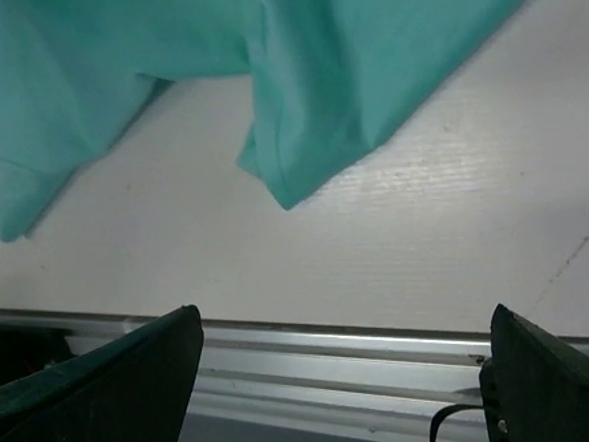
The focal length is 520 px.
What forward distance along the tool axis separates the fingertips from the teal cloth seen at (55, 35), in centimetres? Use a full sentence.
The forward offset of the teal cloth seen at (55, 35) from the gripper's fingertips along the gripper's axis is 24.1 cm.

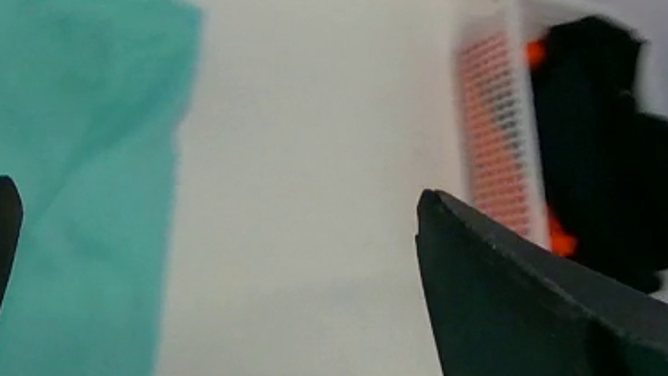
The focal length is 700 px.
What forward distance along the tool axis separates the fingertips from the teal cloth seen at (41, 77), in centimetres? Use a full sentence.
The forward offset of the teal cloth seen at (41, 77) from the gripper's fingertips along the gripper's axis is 27.1 cm.

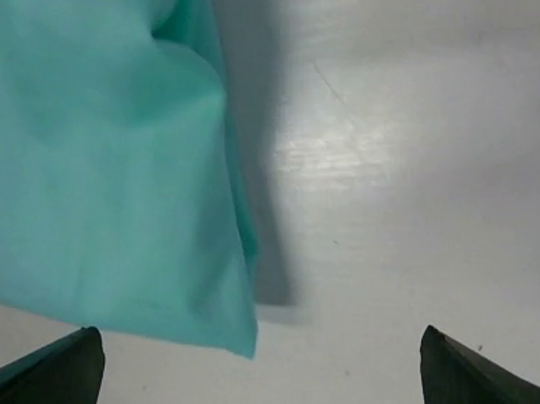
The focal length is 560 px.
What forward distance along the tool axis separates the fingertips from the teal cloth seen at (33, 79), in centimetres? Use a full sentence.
The forward offset of the teal cloth seen at (33, 79) from the gripper's fingertips along the gripper's axis is 11.9 cm.

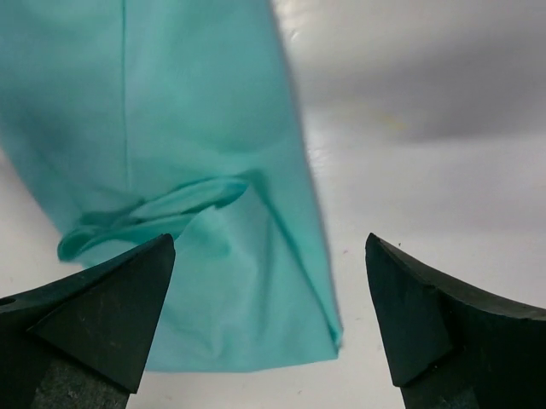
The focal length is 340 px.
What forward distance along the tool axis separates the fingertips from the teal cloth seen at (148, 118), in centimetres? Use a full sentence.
The forward offset of the teal cloth seen at (148, 118) from the gripper's fingertips along the gripper's axis is 9.0 cm.

